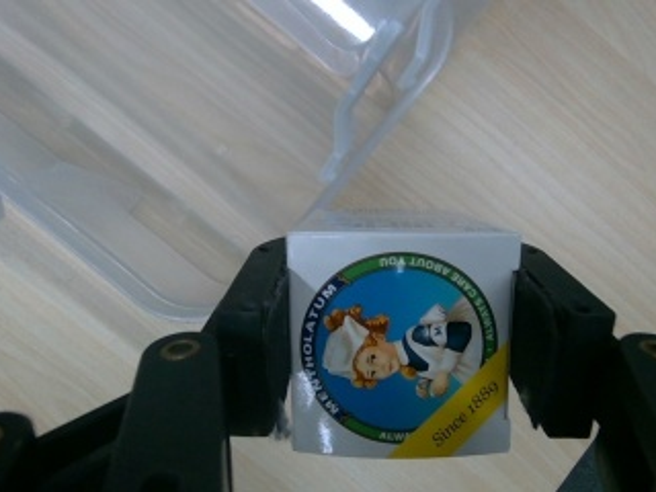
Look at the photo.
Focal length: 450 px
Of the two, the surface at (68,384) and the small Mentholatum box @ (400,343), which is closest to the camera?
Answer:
The small Mentholatum box @ (400,343) is closer.
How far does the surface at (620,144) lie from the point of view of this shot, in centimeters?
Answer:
29.7cm, roughly.
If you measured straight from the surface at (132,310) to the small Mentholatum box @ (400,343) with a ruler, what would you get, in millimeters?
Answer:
Around 249mm, point to point.
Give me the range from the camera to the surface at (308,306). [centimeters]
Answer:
8.3cm or so.
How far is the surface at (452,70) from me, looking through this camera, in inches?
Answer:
Around 11.6in.
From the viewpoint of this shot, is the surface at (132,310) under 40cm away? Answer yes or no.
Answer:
Yes.
